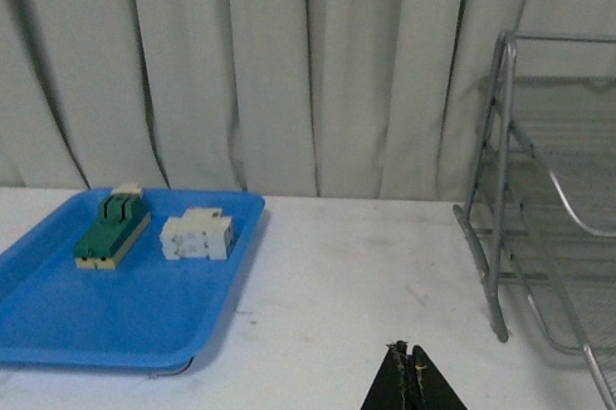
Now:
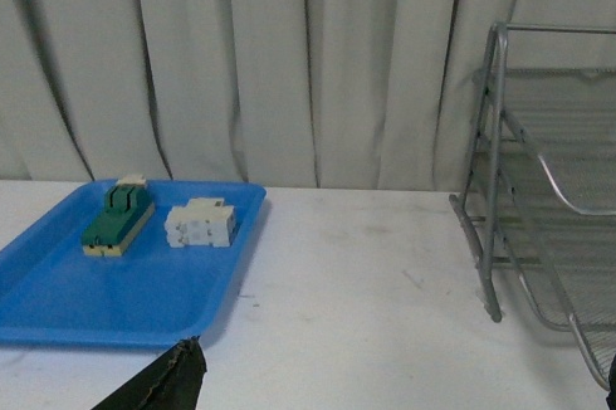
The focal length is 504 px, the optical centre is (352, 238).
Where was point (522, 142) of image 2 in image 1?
[531, 156]
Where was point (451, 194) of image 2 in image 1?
[455, 204]
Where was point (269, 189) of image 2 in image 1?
[268, 198]
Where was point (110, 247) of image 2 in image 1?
[103, 259]
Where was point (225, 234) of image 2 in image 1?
[222, 246]
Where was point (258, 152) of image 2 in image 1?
[257, 161]
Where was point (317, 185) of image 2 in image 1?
[318, 194]
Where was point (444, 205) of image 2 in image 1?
[448, 216]
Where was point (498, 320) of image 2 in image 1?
[504, 339]
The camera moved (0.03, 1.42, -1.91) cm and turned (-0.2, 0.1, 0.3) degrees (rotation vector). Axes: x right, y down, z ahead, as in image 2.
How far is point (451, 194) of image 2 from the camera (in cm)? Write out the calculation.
In image 1: (455, 204)
Lens distortion: small
Without the rotation = (455, 204) rotated by (0.2, -0.1, -0.3) degrees = (454, 202)
Parallax in y = 202 − 194 = 8 px, too small to triangulate
Depth by eye ≈ 76.1 cm
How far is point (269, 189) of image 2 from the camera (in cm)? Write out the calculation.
In image 1: (268, 198)
Lens distortion: small
Without the rotation = (268, 198) rotated by (0.2, -0.1, -0.3) degrees = (267, 197)
Parallax in y = 197 − 189 = 8 px, too small to triangulate
Depth by eye ≈ 77.3 cm
